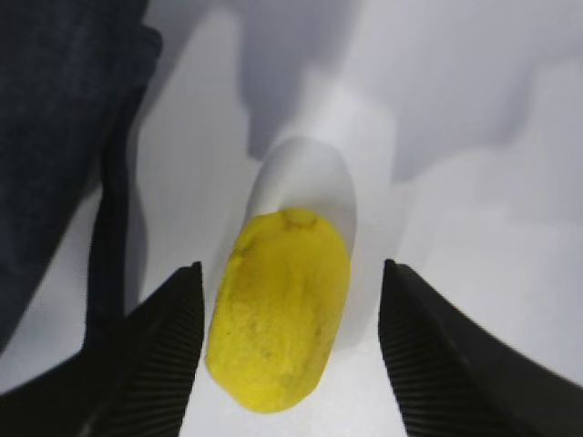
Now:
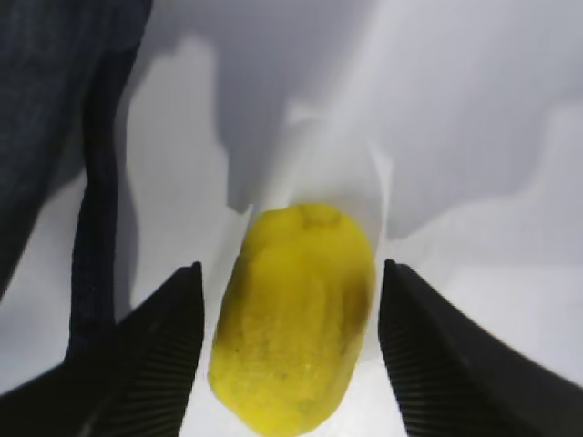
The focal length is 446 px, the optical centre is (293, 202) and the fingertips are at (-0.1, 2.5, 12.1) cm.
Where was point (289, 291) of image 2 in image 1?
[272, 281]
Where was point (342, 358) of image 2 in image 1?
[317, 338]
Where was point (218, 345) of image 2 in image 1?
[213, 329]
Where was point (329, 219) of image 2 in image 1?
[307, 222]
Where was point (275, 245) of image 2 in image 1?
[261, 243]
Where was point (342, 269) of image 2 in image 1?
[316, 263]
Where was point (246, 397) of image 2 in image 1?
[236, 374]
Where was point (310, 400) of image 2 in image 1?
[289, 374]
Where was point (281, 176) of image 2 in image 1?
[269, 186]
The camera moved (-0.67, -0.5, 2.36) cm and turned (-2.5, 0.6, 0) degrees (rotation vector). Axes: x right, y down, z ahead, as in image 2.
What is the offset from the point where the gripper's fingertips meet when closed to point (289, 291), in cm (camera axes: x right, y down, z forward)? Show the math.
Same point in image 1: (272, 281)
Lens distortion: small
Without the rotation = (272, 281) rotated by (2.5, -0.6, 0) degrees = (267, 261)
Shift in y = 261 - 291 = -30 px
Pixels from centre = 261 - 202 = 59 px
Depth = (focal length * move down - pixels from centre * move ahead) / shift = (446 * (-0.5) - 59 * 2.36) / (-30) = (-223 - 139.24) / (-30) = -362.24 / (-30) = 12.1 cm
Right of the camera = (x - centre x) * depth / focal length = (289 - 293) * 12.1 / 446 = -0.1 cm
Down from the camera = (y - centre y) * depth / focal length = (291 - 202) * 12.1 / 446 = 2.4 cm
Offset = (right, down, depth) - fingertips = (-0.1, 2.4, 12.1) - (-0.1, 2.5, 12.1) = (0.0, -0.1, 0.0) cm
Between the fingers? yes
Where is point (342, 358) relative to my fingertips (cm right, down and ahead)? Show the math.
Same point in image 1: (317, 338)
Lens distortion: small
Without the rotation = (317, 338) rotated by (2.5, -0.6, 0) degrees = (312, 317)
Shift in y = 317 - 358 = -41 px
Pixels from centre = 317 - 202 = 115 px
Depth = (focal length * move down - pixels from centre * move ahead) / shift = (446 * (-0.5) - 115 * 2.36) / (-41) = (-223 - 271.4) / (-41) = -494.4 / (-41) = 12.1 cm
Right of the camera = (x - centre x) * depth / focal length = (342 - 293) * 12.1 / 446 = 1.3 cm
Down from the camera = (y - centre y) * depth / focal length = (358 - 202) * 12.1 / 446 = 4.2 cm
Offset = (right, down, depth) - fingertips = (1.3, 4.2, 12.1) - (-0.1, 2.5, 12.1) = (1.4, 1.7, 0.0) cm
Between the fingers? maybe
